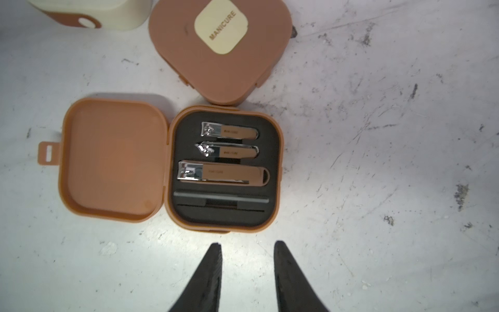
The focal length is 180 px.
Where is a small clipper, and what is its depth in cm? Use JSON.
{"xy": [217, 130], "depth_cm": 16.6}
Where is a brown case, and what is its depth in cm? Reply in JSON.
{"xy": [113, 155], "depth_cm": 17.1}
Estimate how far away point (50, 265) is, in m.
0.18
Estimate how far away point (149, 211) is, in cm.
17.0
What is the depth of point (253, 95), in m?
0.18
